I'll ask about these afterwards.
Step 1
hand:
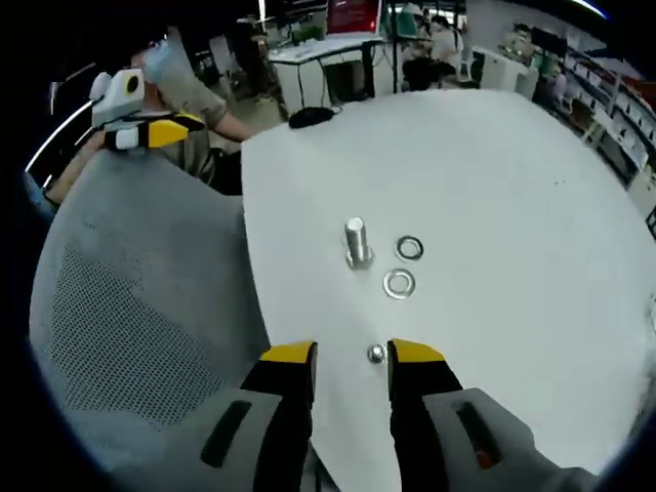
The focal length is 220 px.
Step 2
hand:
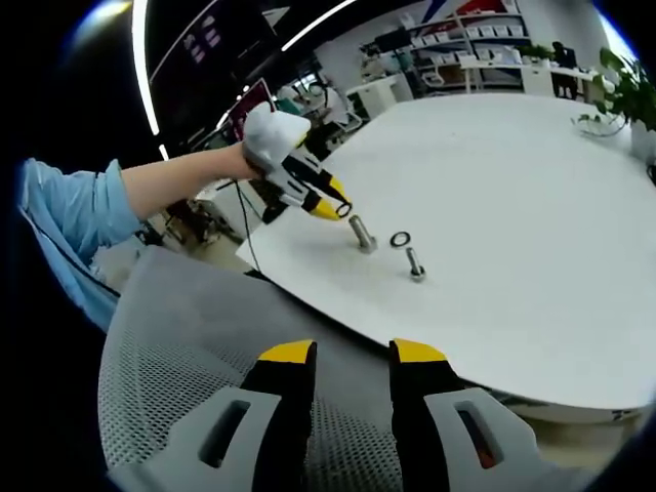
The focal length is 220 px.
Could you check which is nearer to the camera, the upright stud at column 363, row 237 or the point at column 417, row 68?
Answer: the upright stud at column 363, row 237
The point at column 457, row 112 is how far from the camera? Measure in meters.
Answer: 0.646 metres
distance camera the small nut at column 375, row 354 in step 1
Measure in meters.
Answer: 0.202 metres
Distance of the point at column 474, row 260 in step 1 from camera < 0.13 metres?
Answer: nope
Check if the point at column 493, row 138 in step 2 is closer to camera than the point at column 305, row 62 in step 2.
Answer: yep
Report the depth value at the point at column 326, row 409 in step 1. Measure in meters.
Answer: 0.177 metres
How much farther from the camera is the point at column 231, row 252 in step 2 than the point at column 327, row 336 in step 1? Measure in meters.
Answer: 2.635 metres
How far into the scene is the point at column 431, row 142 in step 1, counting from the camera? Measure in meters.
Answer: 0.378 metres
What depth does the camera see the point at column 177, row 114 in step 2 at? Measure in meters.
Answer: 3.066 metres
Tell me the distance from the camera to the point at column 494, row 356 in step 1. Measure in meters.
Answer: 0.173 metres
